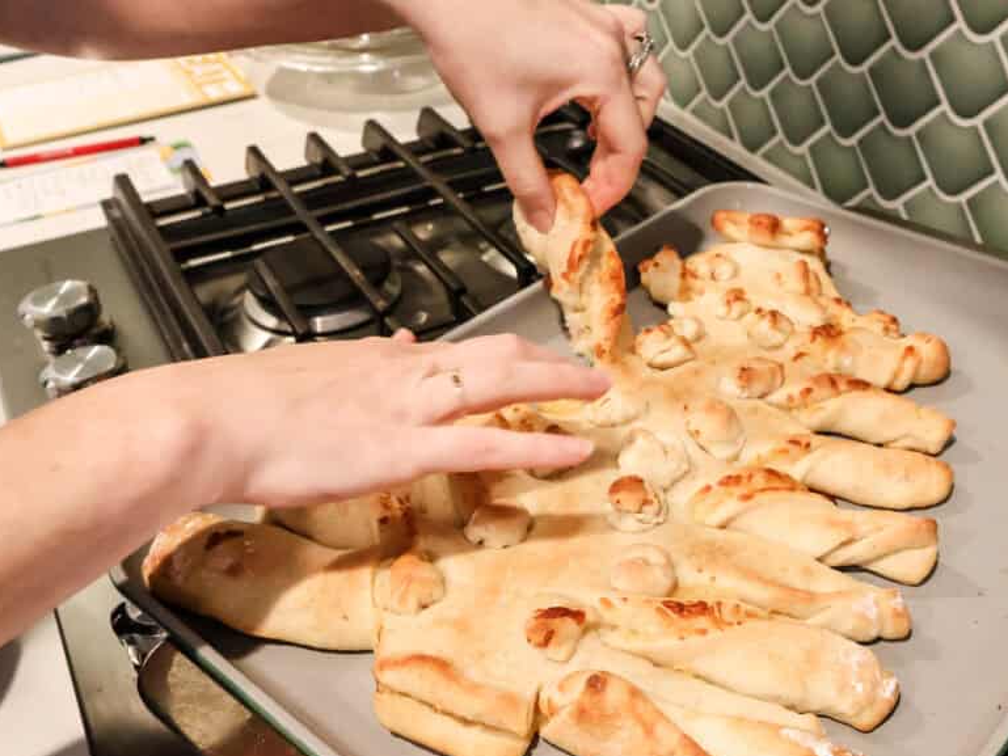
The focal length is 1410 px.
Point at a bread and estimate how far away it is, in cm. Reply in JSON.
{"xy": [644, 545], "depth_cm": 62.2}
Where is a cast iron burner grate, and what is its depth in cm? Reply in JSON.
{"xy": [345, 229], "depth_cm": 84.9}
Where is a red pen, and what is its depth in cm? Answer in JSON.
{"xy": [70, 152], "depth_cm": 94.4}
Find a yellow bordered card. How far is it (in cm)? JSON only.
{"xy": [110, 97], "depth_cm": 100.4}
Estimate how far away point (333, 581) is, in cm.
59.1
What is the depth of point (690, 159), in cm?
93.1
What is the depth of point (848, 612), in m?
0.598
